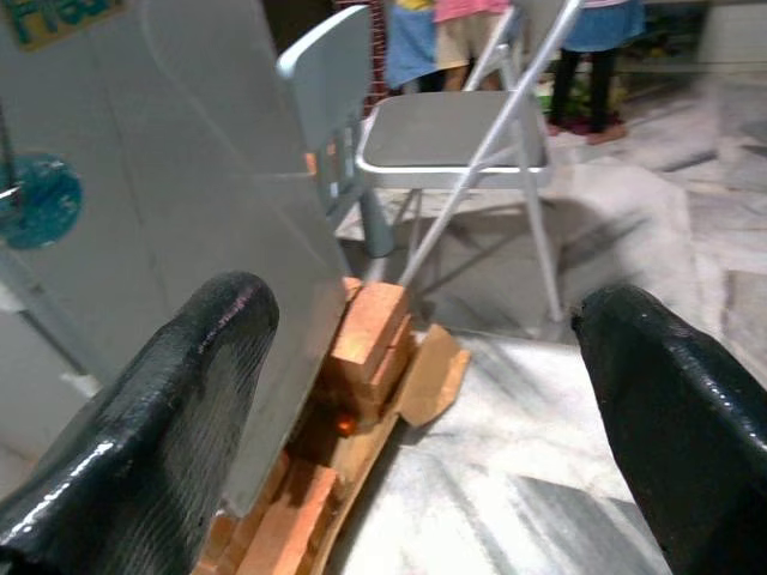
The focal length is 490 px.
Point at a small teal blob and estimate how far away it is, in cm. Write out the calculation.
Pixel: (41, 212)
Endpoints: (41, 153), (41, 247)
Apparent span = 247 − 153 = 94 px
Real span ≈ 6.9 cm
Depth = focal length × real span / apparent span = 490 × 6.9 / 94 = 36.0 cm
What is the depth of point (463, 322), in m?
1.127
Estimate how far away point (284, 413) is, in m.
0.732
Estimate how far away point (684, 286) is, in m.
1.118
